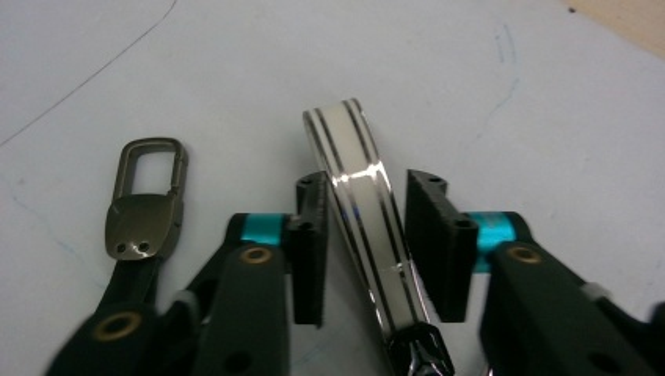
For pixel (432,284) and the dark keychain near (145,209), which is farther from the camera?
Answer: dark keychain near (145,209)
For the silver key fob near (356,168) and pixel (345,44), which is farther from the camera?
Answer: pixel (345,44)
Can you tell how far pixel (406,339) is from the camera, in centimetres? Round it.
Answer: 9
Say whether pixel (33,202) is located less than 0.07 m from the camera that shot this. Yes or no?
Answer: No
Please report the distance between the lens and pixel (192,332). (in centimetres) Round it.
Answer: 6
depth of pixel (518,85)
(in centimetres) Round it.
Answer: 13
